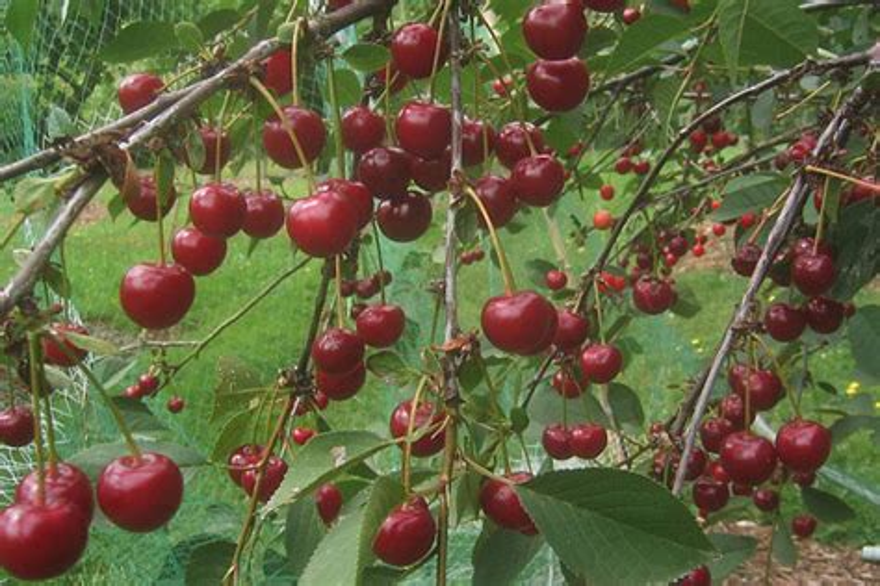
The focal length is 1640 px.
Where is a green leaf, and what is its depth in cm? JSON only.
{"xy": [325, 462], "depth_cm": 39.8}
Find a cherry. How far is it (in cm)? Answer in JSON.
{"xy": [140, 492], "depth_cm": 40.0}
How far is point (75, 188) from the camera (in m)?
0.378
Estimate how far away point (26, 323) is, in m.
0.358
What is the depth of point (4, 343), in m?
0.369
